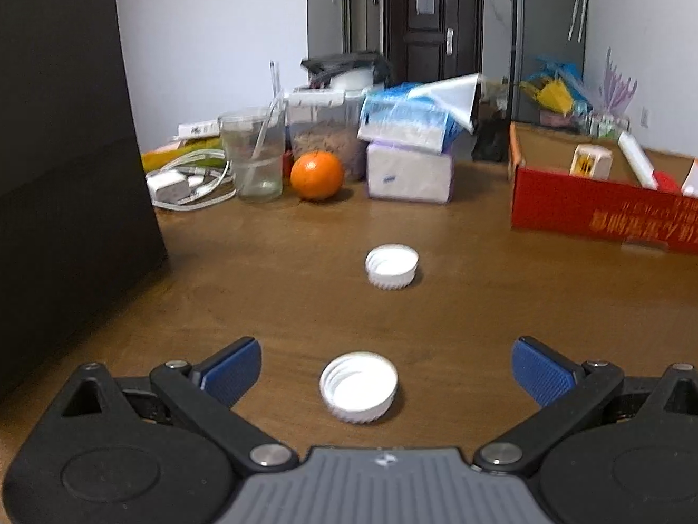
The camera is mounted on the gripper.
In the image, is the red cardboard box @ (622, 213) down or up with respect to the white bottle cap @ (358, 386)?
up
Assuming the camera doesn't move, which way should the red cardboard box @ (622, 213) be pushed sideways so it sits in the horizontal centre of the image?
left
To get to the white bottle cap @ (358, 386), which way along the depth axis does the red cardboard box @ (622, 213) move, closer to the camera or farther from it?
closer
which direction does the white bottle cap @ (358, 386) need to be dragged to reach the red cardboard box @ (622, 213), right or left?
right
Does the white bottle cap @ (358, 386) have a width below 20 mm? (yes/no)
No
